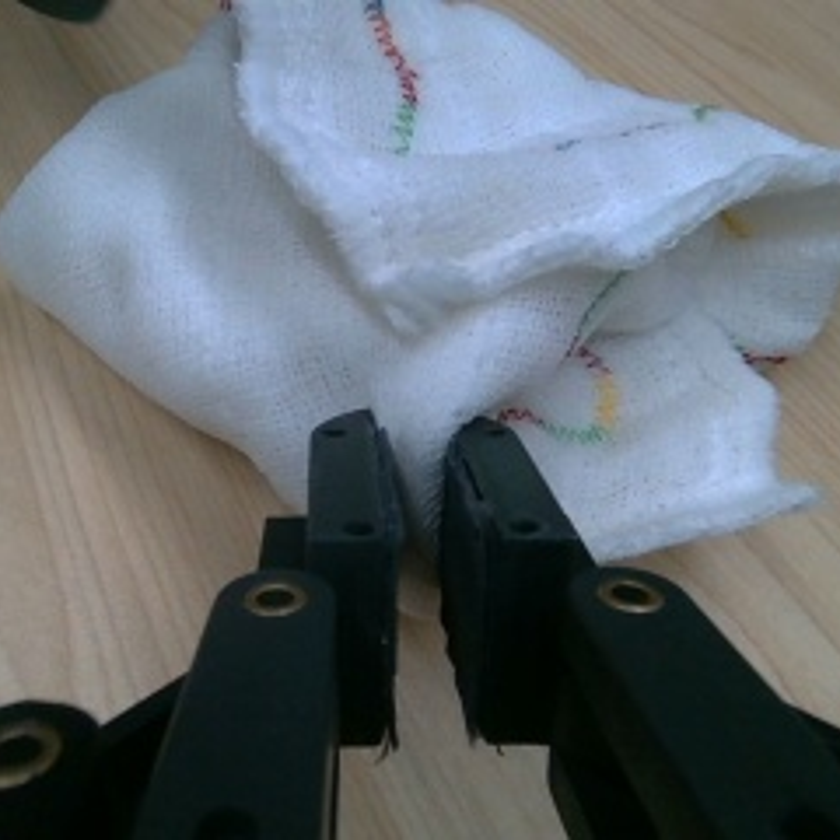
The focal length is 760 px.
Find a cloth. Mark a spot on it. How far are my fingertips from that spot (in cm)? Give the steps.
Where the fingertips would meet: at (405, 464), depth: about 11.2 cm
Cloth: at (379, 218), depth: about 8.6 cm
Forward = object depth - fingertip depth = 8.6 - 11.2 = -2.6 cm
Right of the fingertips: about -0.5 cm
Down from the fingertips: about -2.9 cm
Straight-line distance = sqrt(forward^2 + right^2 + down^2) = sqrt((-2.6)^2 + (-0.5)^2 + (-2.9)^2) = 3.9 cm
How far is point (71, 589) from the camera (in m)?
0.127
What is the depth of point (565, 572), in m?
0.072
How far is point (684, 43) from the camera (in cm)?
22.1
